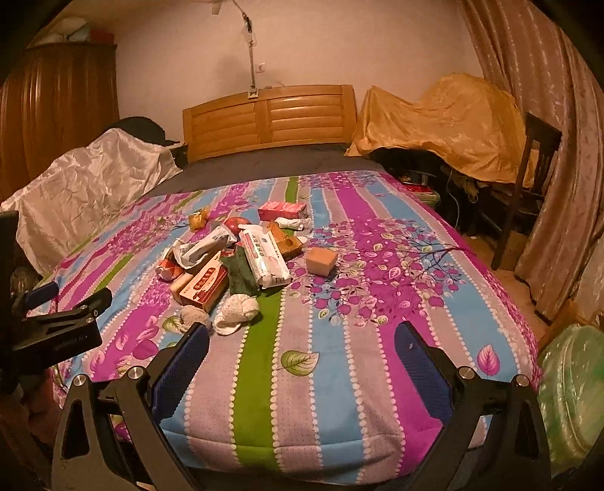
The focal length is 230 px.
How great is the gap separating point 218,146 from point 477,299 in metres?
2.065

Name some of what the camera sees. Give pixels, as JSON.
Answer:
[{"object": "green translucent bag", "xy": [569, 389]}, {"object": "dark chair", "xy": [529, 181]}]

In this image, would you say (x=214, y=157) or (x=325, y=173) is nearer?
(x=325, y=173)

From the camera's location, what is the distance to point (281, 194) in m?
0.830

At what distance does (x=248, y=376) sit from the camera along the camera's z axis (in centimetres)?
25.1

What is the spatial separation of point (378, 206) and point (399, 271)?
302mm

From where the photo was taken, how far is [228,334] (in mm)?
313

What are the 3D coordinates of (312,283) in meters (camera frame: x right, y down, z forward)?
(0.019, 0.044, 0.398)

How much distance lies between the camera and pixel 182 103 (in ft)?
5.189

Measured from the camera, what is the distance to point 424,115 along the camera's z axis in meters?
1.256

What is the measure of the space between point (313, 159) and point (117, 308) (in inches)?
49.61

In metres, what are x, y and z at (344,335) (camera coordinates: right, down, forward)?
(0.058, 0.103, 0.294)

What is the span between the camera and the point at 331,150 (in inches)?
59.91

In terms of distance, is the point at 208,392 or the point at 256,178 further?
the point at 256,178

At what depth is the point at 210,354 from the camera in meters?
0.281

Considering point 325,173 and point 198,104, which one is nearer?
point 325,173

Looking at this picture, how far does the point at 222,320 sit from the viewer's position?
323 mm

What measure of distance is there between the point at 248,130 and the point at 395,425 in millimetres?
2038
